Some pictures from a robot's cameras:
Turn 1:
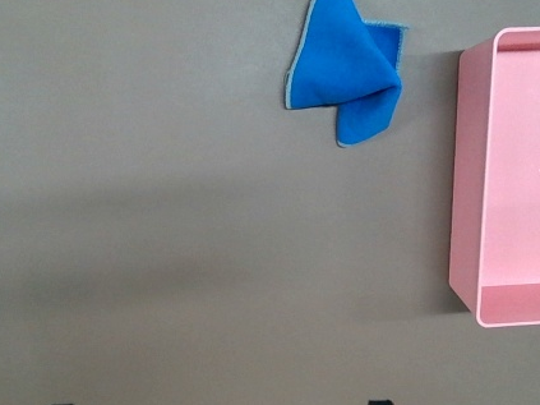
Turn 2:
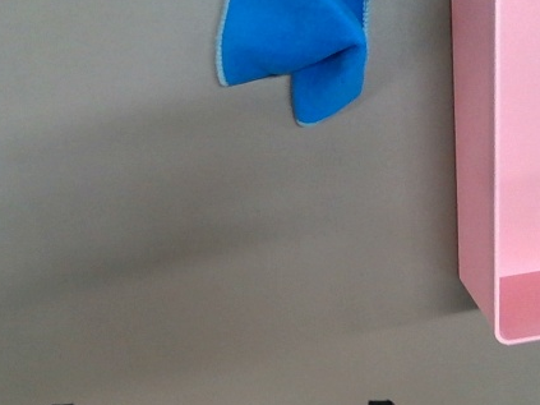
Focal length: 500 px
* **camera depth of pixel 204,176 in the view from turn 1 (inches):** 24.1
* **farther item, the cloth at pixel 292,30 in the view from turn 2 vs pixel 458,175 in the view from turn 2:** pixel 458,175 in the view from turn 2
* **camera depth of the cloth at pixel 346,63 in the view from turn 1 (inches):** 22.5
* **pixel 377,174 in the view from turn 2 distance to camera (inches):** 19.2
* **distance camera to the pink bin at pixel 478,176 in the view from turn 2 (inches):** 16.9
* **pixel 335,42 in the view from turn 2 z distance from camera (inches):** 16.0
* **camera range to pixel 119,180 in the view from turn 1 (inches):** 23.9
